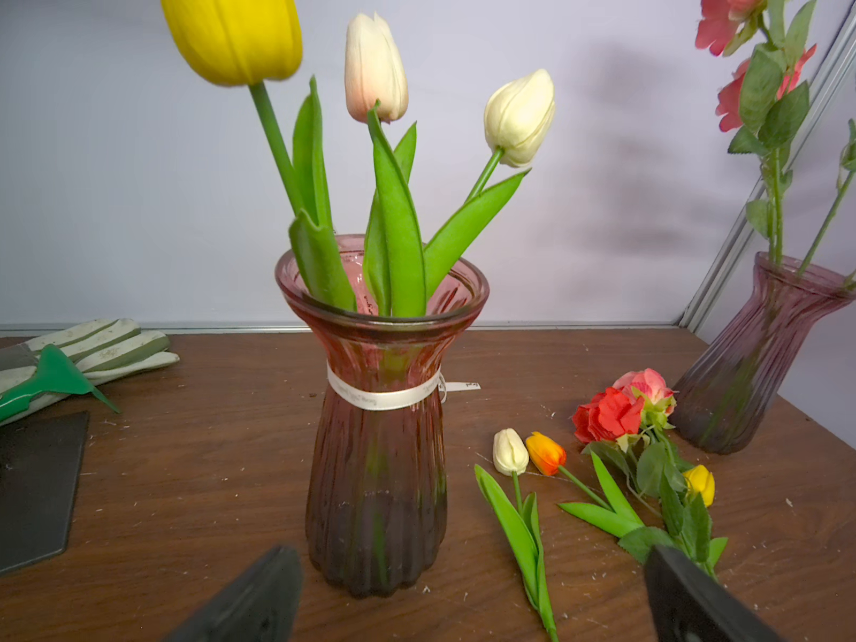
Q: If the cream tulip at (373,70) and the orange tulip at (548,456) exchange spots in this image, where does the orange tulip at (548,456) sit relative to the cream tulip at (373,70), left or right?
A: Left
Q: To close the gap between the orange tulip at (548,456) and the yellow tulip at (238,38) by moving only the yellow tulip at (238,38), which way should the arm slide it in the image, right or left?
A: Right
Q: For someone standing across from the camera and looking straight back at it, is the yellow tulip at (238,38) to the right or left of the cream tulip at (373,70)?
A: Right
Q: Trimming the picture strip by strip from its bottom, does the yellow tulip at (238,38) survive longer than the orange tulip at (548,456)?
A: Yes
